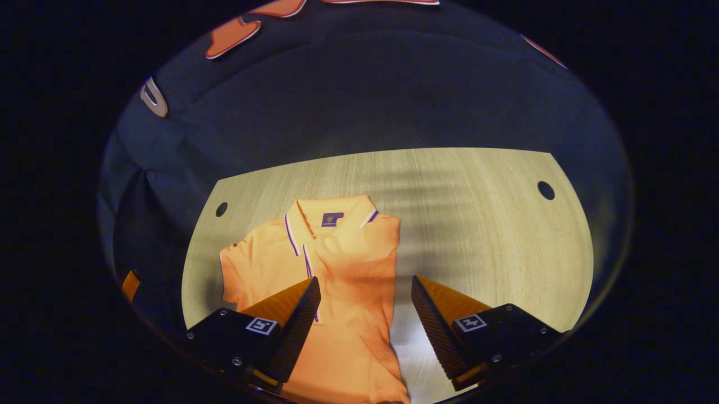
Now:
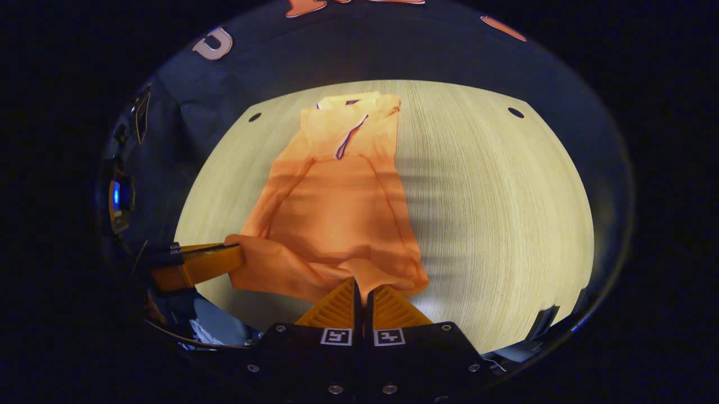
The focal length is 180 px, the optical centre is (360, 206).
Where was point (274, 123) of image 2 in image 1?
[240, 236]
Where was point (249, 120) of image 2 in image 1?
[215, 211]
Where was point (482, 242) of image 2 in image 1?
out of view
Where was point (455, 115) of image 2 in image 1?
[483, 242]
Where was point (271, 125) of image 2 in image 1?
[236, 239]
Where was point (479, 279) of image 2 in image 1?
out of view
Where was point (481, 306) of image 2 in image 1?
out of view
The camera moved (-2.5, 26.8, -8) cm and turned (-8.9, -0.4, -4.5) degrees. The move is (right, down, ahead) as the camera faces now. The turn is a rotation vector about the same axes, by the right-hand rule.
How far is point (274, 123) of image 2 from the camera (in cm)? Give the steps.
Same point in image 1: (240, 236)
Lens distortion: too large to triangulate
Depth by eye ≈ 41.5 cm
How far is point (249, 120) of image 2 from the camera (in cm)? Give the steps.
Same point in image 1: (215, 211)
Lens distortion: too large to triangulate
Depth by eye ≈ 48.0 cm
